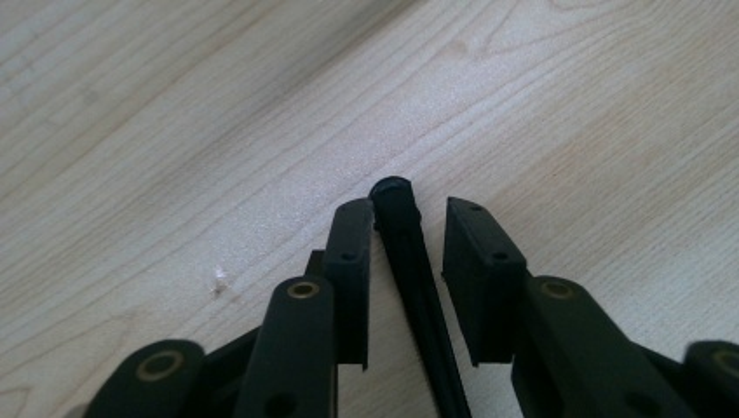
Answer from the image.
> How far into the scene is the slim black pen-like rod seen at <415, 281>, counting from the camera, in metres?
0.106 metres
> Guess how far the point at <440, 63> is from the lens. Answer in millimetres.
125 millimetres
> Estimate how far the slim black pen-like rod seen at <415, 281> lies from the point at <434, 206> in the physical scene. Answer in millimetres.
27 millimetres
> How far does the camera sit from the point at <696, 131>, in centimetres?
11.9 centimetres
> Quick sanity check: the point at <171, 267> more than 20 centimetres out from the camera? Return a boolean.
false
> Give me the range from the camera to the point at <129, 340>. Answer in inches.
4.7 inches
